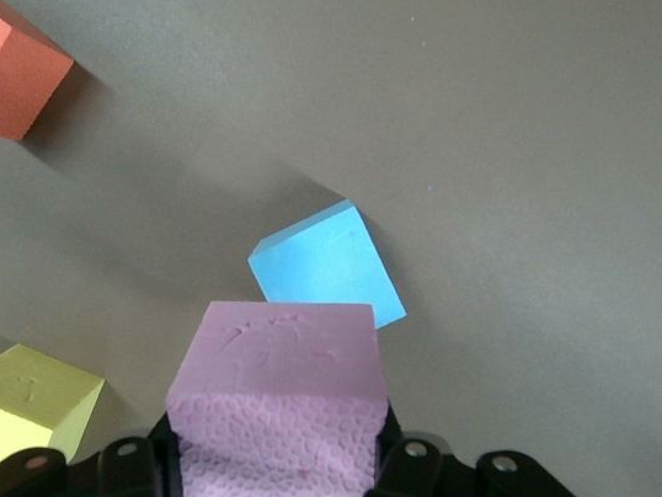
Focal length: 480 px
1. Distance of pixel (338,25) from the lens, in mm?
270mm.
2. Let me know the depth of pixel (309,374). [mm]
135mm.
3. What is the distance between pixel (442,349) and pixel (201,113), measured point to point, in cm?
20.7cm.
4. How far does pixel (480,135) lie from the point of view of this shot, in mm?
282mm.
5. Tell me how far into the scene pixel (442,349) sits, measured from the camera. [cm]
30.4cm.
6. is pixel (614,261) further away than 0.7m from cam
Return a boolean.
False
